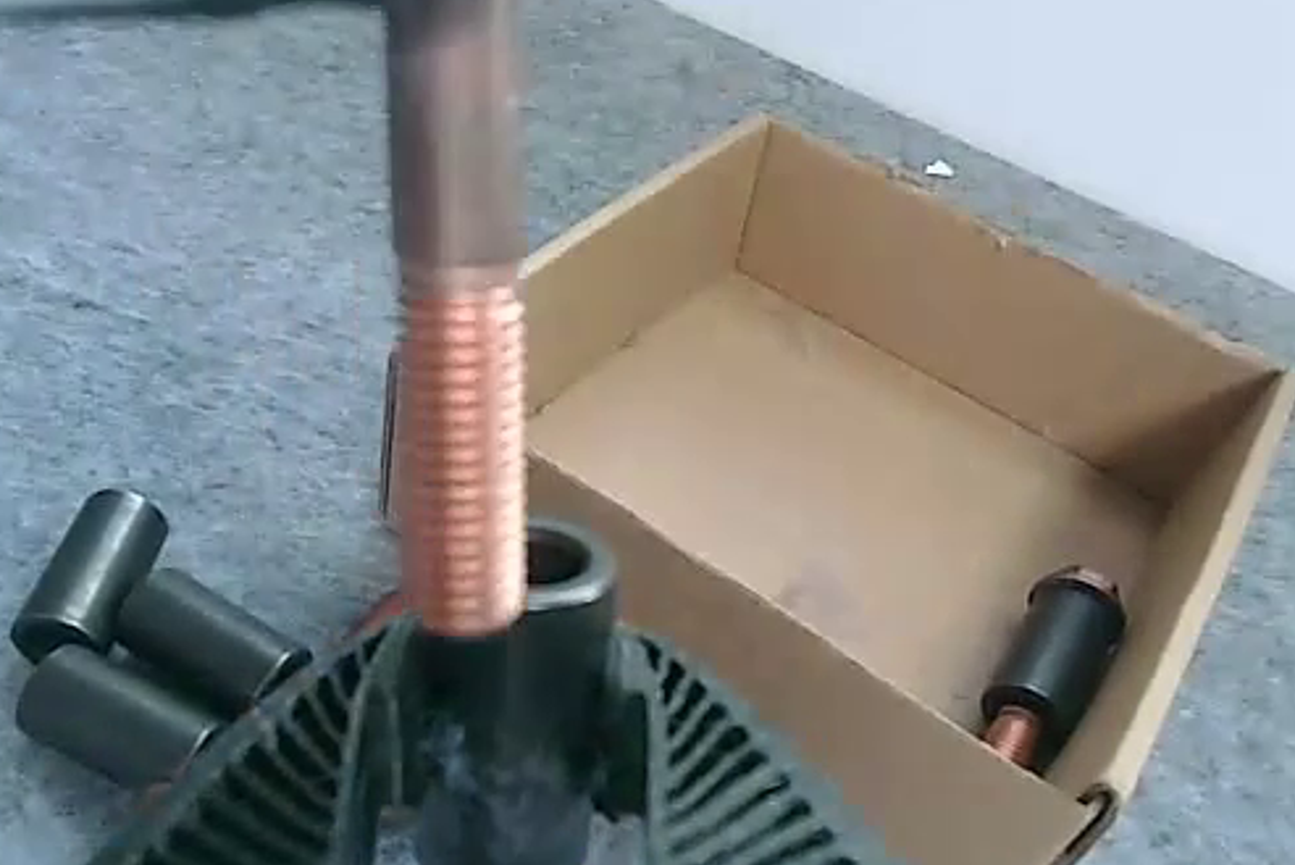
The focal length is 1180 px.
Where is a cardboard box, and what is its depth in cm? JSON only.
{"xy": [839, 414], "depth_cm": 32.1}
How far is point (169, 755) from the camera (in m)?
0.203
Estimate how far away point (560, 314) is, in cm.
27.9
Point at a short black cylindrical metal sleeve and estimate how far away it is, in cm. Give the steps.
Position in the image: (109, 550)
Opposite edges: (54, 648), (135, 495)
Size in pixels = sqrt((135 - 54)^2 + (648 - 495)^2) = 173 px
Actual size: about 3.5 cm
Depth = focal length * actual size / size in pixels = 1180 * 3.5 / 173 = 23.9 cm
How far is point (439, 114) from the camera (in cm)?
7.9
